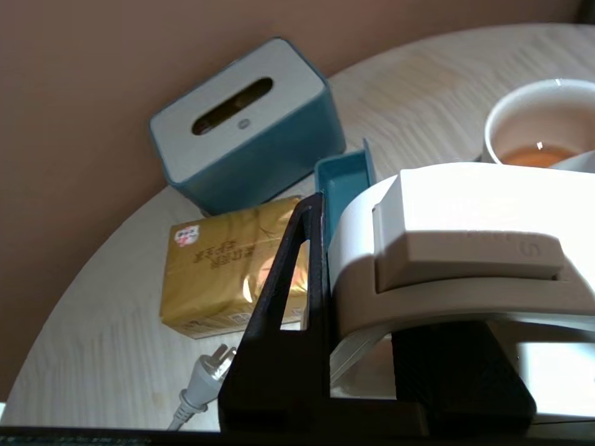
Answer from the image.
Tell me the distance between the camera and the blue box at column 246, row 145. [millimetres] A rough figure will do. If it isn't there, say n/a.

345

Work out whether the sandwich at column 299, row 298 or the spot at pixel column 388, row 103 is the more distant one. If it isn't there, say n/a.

n/a

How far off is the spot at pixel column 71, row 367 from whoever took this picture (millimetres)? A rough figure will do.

450

